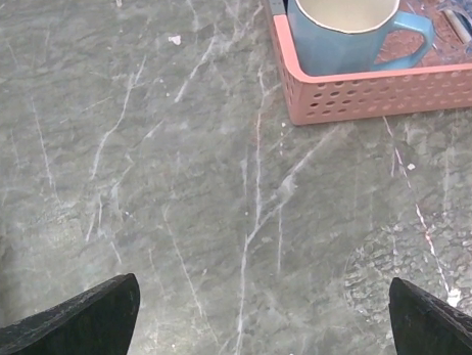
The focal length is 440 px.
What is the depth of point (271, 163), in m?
0.40
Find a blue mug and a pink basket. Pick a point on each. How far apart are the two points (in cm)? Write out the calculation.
Blue mug: pixel (342, 17), depth ≈ 32.6 cm
Pink basket: pixel (351, 96), depth ≈ 37.7 cm
Gap across the image ≈ 4.6 cm
Depth gap = 37.7 − 32.6 = 5.1 cm
Straight-line distance = √(gap across the image² + depth gap²) = √(4.6² + 5.1²) = 6.9 cm
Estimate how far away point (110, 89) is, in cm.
40.6
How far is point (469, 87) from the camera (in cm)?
40.2
